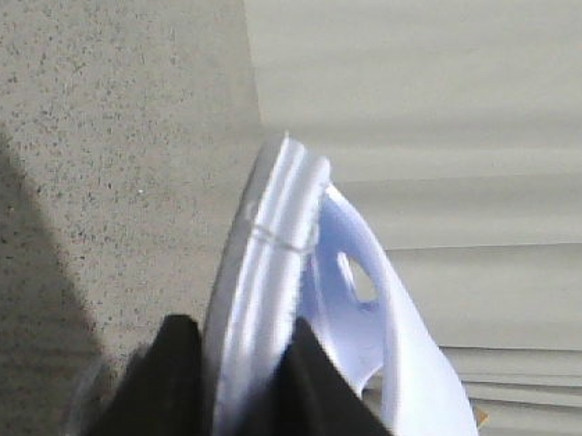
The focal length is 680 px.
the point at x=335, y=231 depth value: 7 inches
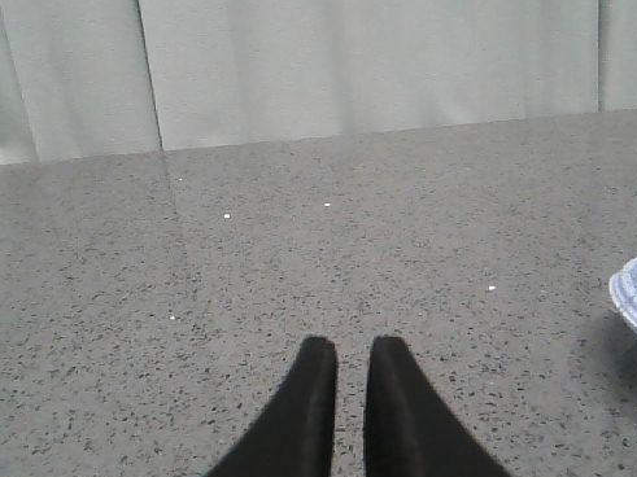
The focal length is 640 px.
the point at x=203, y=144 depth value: 25 inches
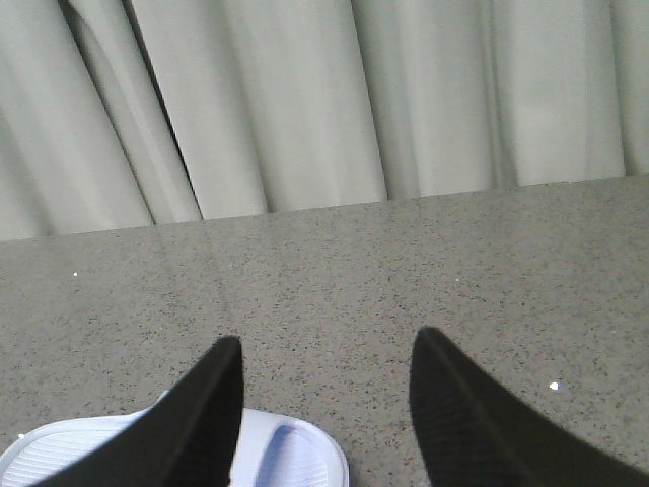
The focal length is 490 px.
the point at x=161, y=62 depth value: 24 inches
